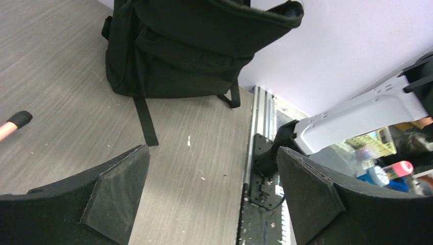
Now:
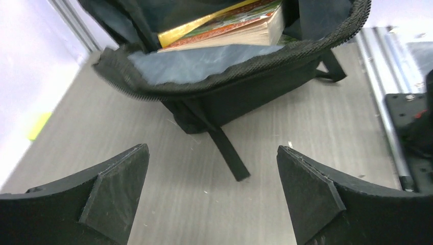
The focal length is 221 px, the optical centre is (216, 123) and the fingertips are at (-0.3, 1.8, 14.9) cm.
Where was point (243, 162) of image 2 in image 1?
[155, 134]
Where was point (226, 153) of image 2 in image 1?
[144, 121]
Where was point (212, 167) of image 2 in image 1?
[121, 128]
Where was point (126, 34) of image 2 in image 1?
out of view
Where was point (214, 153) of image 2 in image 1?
[129, 118]
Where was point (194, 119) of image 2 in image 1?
[129, 79]
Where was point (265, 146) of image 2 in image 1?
[170, 131]
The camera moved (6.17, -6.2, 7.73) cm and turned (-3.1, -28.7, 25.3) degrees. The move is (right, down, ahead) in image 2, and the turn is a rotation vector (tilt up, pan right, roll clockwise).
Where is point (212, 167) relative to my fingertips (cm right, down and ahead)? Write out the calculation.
Same point in image 1: (121, 128)
Lens distortion: small
Corrected for the turn = (121, 128) rotated by (3.1, 28.7, -25.3) degrees = (242, 130)
Shift in y = 130 - 167 = -37 px
Pixels from centre = 130 - 123 = 7 px
Depth = (focal length · move down - pixels from centre · move ahead) / shift = (221 · (-6.2) - 7 · 7.73) / (-37) = (-1370.2 - 54.11) / (-37) = -1424.31 / (-37) = 38.5 cm
Right of the camera = (x - centre x) · depth / focal length = (212 - 216) · 38.5 / 221 = -0.7 cm
Down from the camera = (y - centre y) · depth / focal length = (167 - 123) · 38.5 / 221 = 7.7 cm
From the fingertips = (right, down, depth) - fingertips = (-0.7, 7.7, 38.5) - (-0.3, 1.8, 14.9) = (-0.4, 5.9, 23.6) cm
Between the fingers? no
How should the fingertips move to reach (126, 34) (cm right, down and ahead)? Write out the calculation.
Same point in image 1: out of view, so can't triangulate
Estimated depth ≈ 27.2 cm
Right of the camera = (x - centre x) · depth / focal length = (126 - 216) · 27.2 / 221 = -11.1 cm
Down from the camera = (y - centre y) · depth / focal length = (34 - 123) · 27.2 / 221 = -11.0 cm
From the fingertips = (right, down, depth) - fingertips = (-11.1, -11.0, 27.2) - (-0.3, 1.8, 14.9) = (-10.8, -12.8, 12.3) cm
Between the fingers? no
